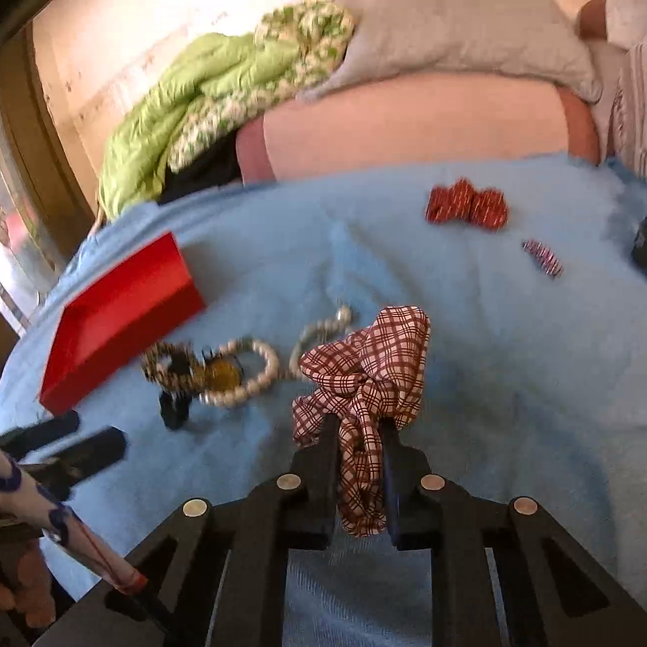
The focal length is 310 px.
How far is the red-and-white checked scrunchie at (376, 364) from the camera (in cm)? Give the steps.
Real size ≈ 5.2 cm
Edges: (292, 407), (409, 424)
Size in pixels = √((409 − 292)² + (424 − 407)²) = 118 px
Depth = focal length × real size ÷ size in pixels = 310 × 5.2 ÷ 118 = 13.7 cm
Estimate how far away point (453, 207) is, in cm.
27.9
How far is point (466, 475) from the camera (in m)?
0.135
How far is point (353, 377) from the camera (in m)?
0.126
